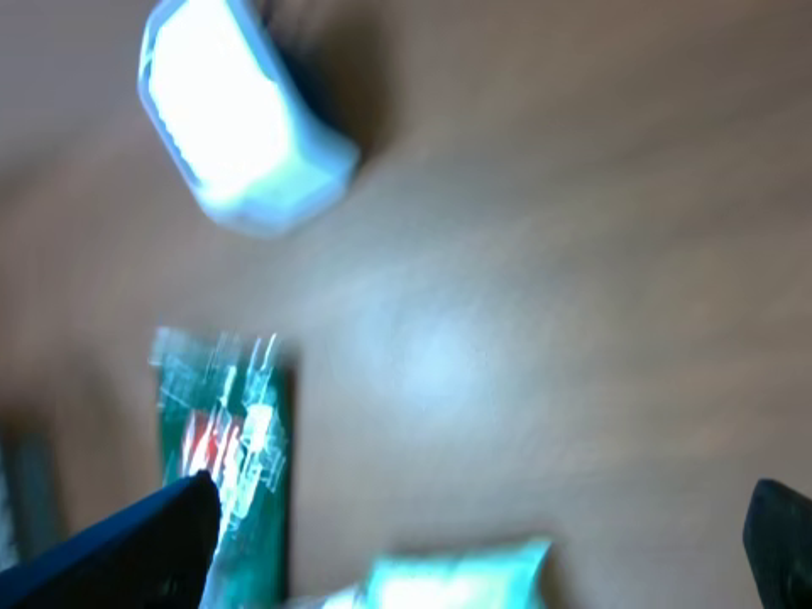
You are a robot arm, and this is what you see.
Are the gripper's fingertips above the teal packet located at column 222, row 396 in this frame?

no

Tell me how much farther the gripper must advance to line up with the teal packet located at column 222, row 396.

roughly 27.7 cm

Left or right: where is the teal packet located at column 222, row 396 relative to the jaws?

left

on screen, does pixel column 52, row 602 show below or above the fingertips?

below

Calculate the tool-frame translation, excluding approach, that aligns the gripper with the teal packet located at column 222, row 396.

left: 20.0 cm; down: 16.8 cm

